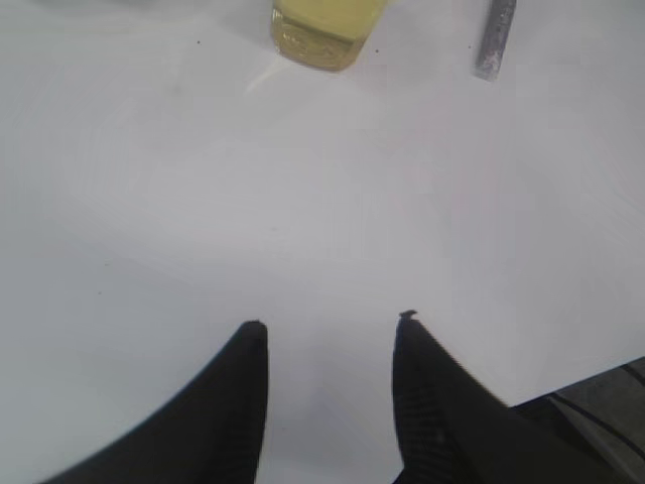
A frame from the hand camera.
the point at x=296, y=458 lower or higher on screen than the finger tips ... lower
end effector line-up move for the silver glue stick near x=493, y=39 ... 4.4 inches to the right, 2.7 inches up
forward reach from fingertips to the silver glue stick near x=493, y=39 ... 10.3 inches
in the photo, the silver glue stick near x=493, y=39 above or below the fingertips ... above
